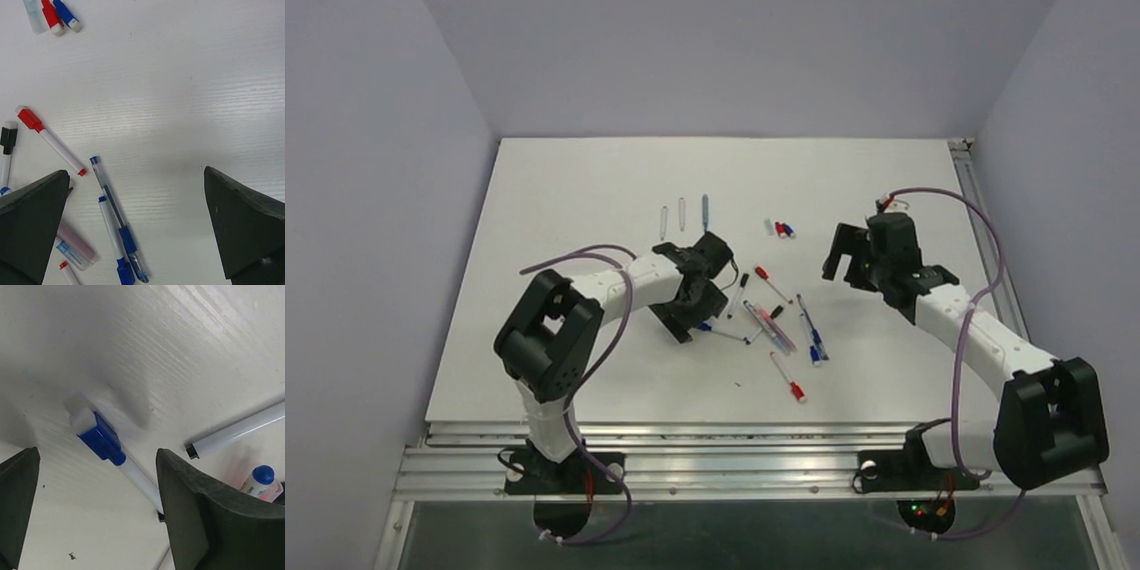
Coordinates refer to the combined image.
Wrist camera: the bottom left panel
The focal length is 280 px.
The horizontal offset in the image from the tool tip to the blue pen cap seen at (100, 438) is 0.002 m to the right.
